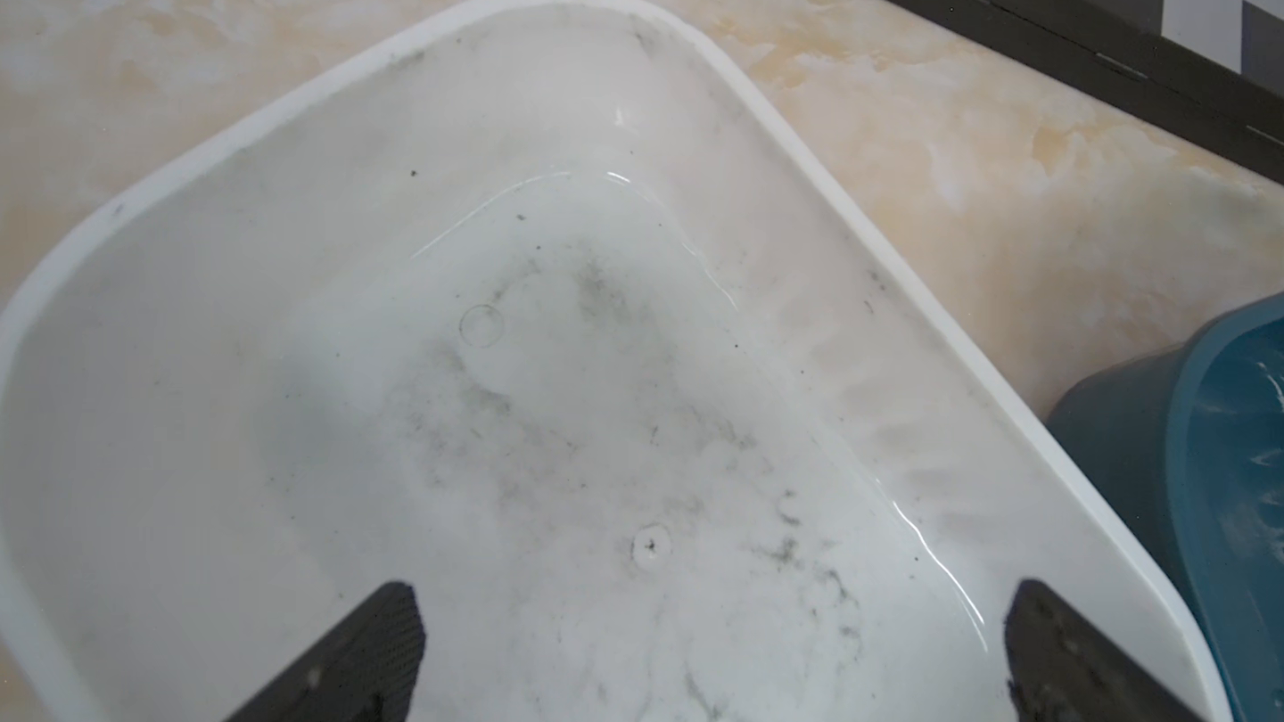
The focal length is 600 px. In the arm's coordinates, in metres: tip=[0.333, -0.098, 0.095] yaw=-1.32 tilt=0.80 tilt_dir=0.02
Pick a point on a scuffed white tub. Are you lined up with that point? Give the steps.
Scuffed white tub: pixel (501, 333)
Where the gripper would land if lowered straight down: (653, 555)
Offset right in the image ~ -0.047 m
Offset up in the image ~ 0.059 m
Image right, in the arm's axes = (cos(yaw), sin(yaw)) = (cos(-1.32), sin(-1.32)) = (0.248, -0.969)
Image up, in the arm's axes = (-sin(yaw), cos(yaw)) = (0.969, 0.248)
Move = offset right * image right + offset up * image up = -0.047 * (0.248, -0.969) + 0.059 * (0.969, 0.248) = (0.046, 0.060) m
Goal = tip + move = (0.333, -0.098) + (0.046, 0.060) = (0.379, -0.038) m
Distance to move = sqrt(0.046**2 + 0.060**2) = 0.076 m
Lined up (within 0.02 m)? 0.076 >= 0.02, so no
